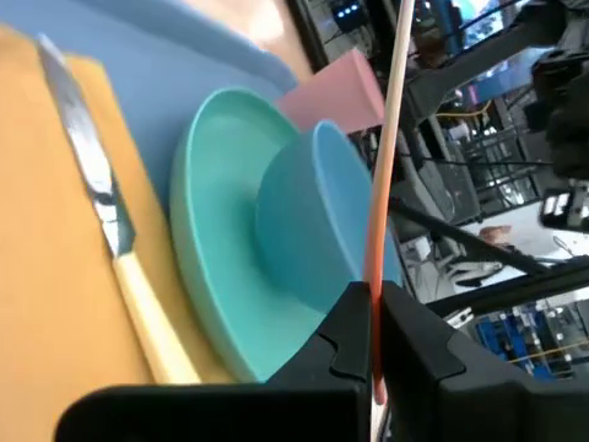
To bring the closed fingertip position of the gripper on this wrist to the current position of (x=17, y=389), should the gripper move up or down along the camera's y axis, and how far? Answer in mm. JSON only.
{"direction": "down", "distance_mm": 35}

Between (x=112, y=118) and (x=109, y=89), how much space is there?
0.76 inches

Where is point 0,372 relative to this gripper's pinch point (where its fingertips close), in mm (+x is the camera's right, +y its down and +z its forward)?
(-114, 28, 27)

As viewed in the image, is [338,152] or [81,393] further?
[338,152]

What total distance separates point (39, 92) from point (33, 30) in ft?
0.168

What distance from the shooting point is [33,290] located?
0.504 ft

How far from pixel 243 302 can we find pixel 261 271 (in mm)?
38

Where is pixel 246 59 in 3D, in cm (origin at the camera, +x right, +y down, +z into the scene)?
(-4.6, -15.8, 39.5)

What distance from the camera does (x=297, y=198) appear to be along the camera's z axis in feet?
0.818

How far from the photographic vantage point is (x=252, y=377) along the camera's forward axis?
20.5 cm

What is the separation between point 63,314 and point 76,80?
0.382 feet

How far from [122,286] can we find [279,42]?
45.8 centimetres

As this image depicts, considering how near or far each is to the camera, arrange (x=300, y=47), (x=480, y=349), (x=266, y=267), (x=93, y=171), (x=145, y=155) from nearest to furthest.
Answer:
(x=480, y=349) → (x=93, y=171) → (x=145, y=155) → (x=266, y=267) → (x=300, y=47)

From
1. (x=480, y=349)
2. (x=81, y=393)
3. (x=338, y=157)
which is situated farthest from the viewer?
(x=338, y=157)

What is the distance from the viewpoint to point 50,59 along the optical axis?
18.7cm

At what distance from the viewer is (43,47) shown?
18.5 cm

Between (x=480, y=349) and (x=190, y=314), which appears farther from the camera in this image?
(x=190, y=314)

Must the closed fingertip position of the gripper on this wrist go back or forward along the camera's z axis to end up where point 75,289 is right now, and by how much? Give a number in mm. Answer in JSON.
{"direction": "forward", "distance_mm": 61}

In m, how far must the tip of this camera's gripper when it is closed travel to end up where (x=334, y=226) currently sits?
0.132

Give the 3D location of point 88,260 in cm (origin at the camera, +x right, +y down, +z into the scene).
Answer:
(-8.8, 1.7, 17.9)

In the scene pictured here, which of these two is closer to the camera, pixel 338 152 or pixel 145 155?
pixel 145 155

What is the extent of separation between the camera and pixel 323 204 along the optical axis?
23.8 cm

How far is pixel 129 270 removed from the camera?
191mm

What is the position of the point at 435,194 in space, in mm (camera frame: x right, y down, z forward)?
(396, -74, 1087)

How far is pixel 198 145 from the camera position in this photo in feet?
0.874

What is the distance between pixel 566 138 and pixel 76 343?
34.5cm

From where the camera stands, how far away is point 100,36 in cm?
24.2
